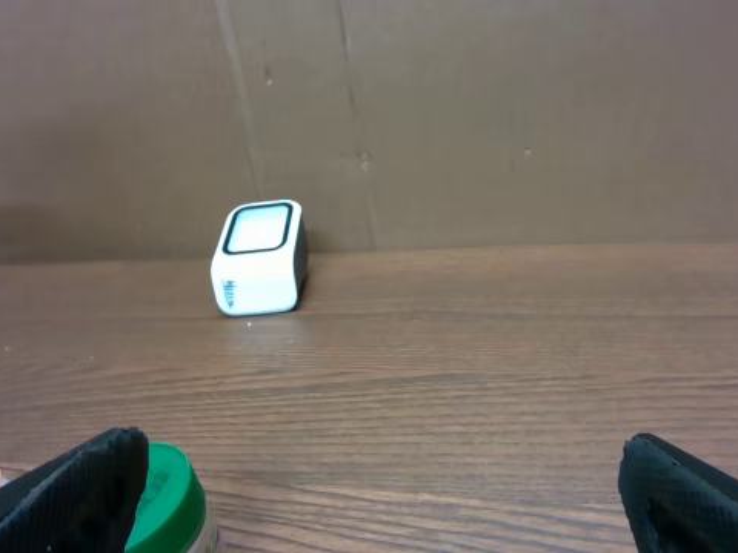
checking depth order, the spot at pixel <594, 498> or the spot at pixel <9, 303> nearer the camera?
the spot at pixel <594, 498>
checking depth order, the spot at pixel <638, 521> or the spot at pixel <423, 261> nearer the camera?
the spot at pixel <638, 521>
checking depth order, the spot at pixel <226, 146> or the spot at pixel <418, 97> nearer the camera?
the spot at pixel <418, 97>
